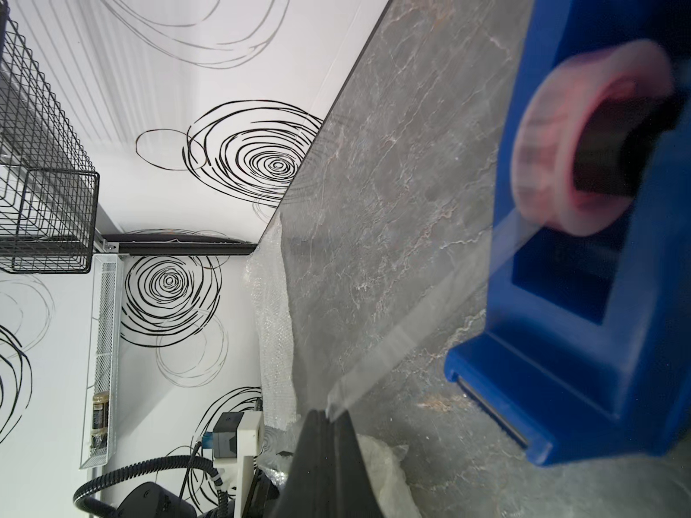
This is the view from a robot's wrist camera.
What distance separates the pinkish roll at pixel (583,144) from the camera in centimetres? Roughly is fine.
8 cm.
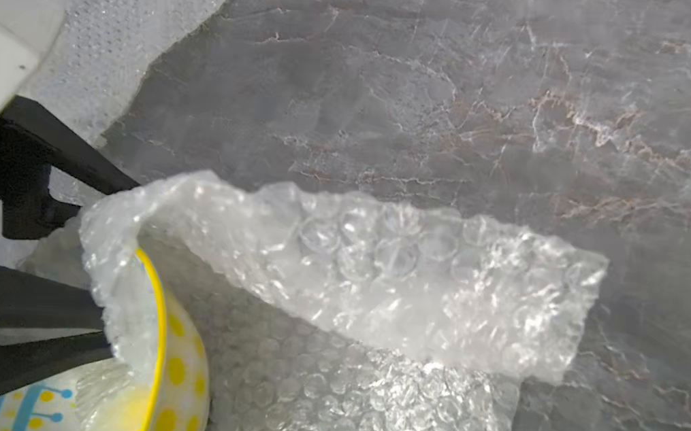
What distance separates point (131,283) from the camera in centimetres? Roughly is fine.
18 cm.
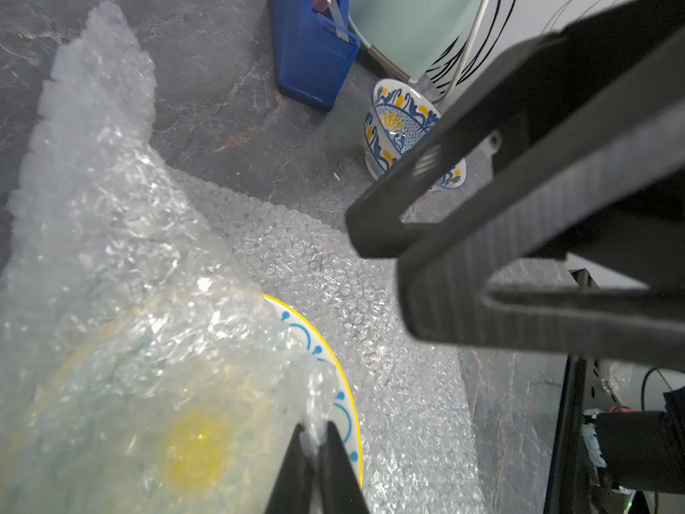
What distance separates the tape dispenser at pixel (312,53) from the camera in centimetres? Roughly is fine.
26 cm.
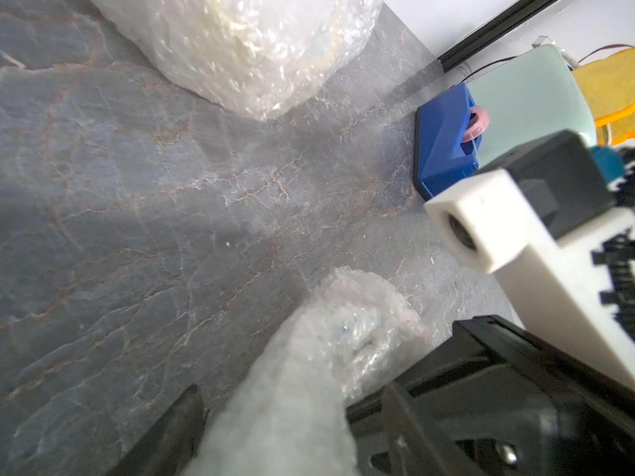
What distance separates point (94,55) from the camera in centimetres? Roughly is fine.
11 cm.
